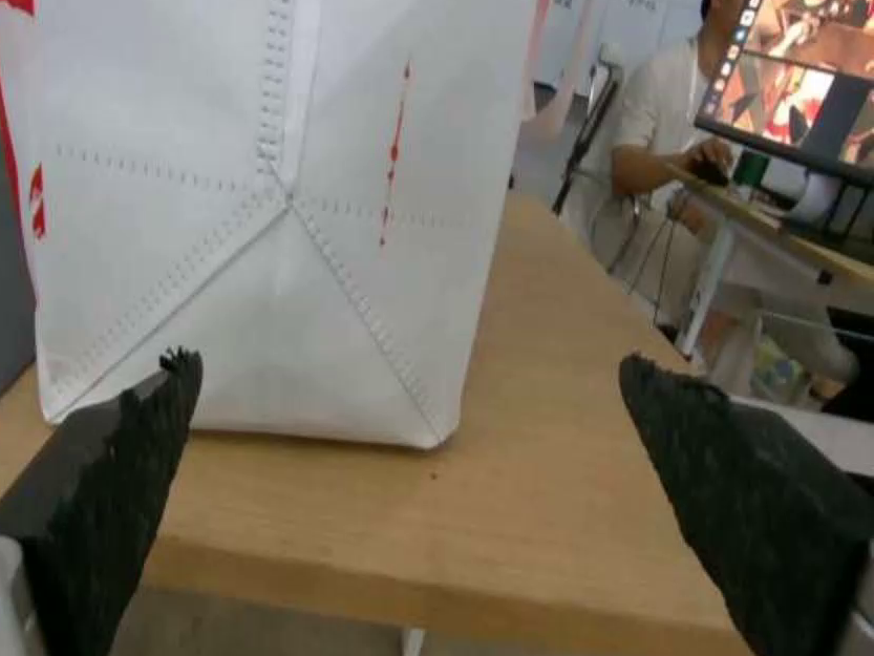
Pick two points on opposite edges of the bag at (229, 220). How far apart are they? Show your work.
True size ≈ 21.1 cm
Edges: (21, 220), (501, 220)
Apparent size = 501 - 21 = 480 px
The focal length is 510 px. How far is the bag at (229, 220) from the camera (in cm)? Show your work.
Depth = focal length · true size / apparent size = 510 · 21.1 / 480 = 22.4 cm
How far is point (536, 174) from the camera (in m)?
2.99
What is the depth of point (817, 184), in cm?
110.3
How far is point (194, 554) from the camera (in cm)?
21.1
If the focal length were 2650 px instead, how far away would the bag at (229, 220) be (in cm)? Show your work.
Depth = focal length · true size / apparent size = 2650 · 21.1 / 480 = 116.5 cm
